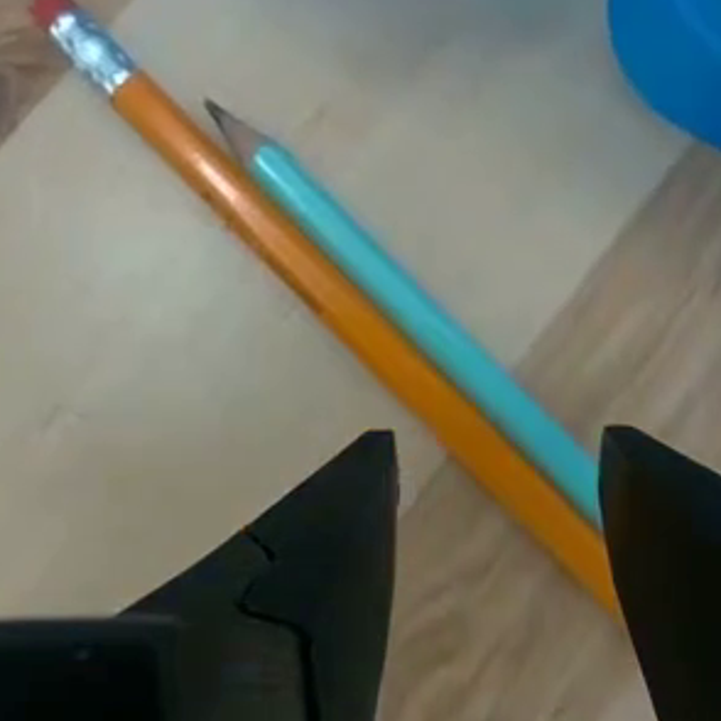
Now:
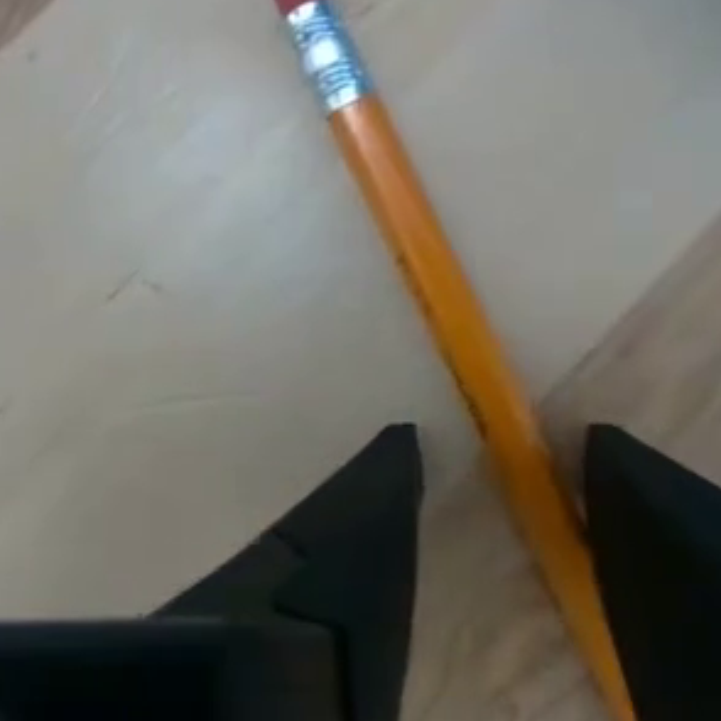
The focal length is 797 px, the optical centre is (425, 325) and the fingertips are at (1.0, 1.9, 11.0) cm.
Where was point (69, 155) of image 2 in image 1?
[11, 293]
